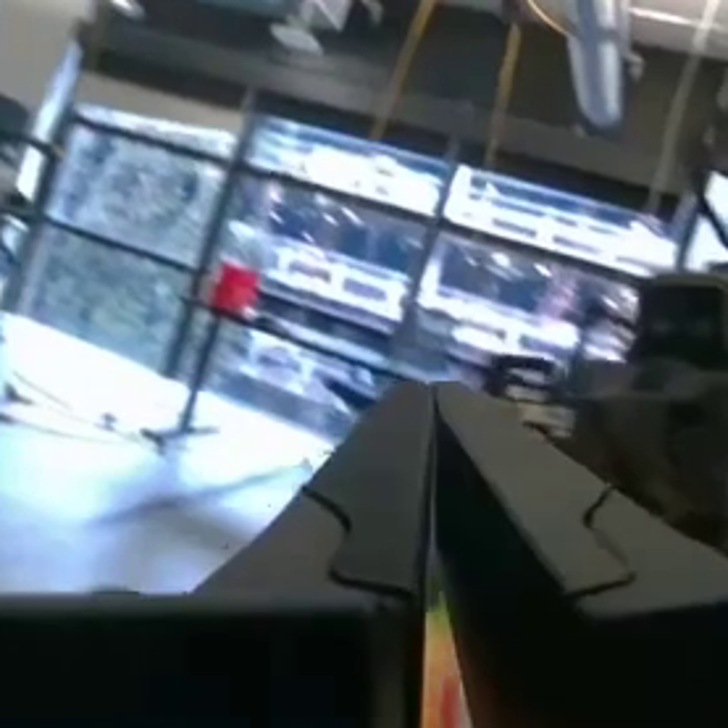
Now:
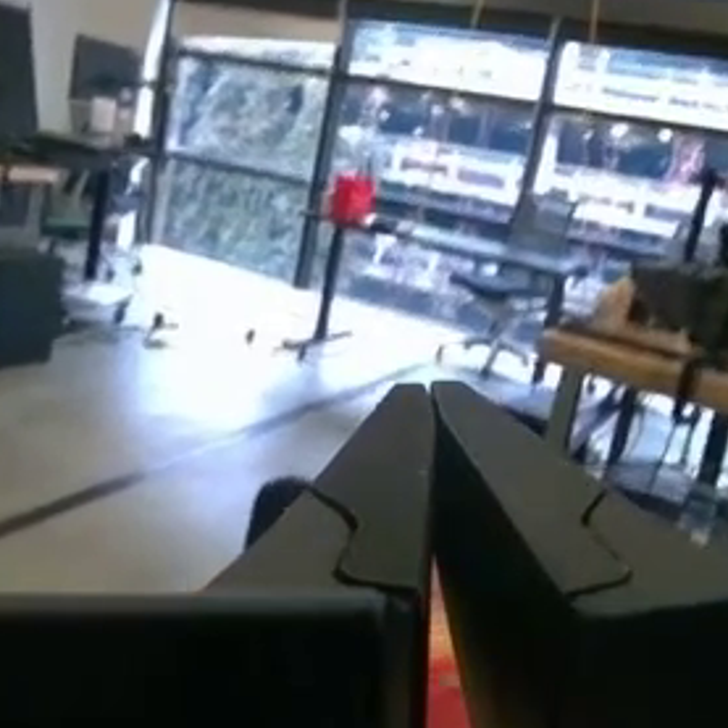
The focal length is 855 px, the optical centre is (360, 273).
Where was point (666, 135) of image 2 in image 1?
[545, 270]
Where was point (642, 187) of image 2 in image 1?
[516, 318]
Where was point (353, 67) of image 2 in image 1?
[252, 161]
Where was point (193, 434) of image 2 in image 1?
[30, 523]
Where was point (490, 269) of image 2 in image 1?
[365, 377]
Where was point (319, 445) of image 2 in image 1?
[171, 548]
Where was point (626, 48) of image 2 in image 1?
[517, 179]
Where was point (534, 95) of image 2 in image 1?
[428, 213]
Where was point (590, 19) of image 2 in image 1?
[487, 146]
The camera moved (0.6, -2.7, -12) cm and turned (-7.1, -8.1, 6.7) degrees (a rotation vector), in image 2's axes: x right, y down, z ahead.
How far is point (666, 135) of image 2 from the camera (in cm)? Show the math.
Match in image 1: (545, 270)
Lens distortion: small
Without the rotation = (545, 270) rotated by (7.1, 8.1, -6.7) degrees = (671, 131)
Shift in x = 671 - 666 = 5 px, too small to triangulate
Estimated depth ~ 441.1 cm
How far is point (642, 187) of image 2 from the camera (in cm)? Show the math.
Match in image 1: (516, 318)
Lens distortion: small
Without the rotation = (516, 318) rotated by (7.1, 8.1, -6.7) degrees = (644, 185)
Shift in x = 644 - 642 = 2 px, too small to triangulate
Estimated depth ~ 447.1 cm
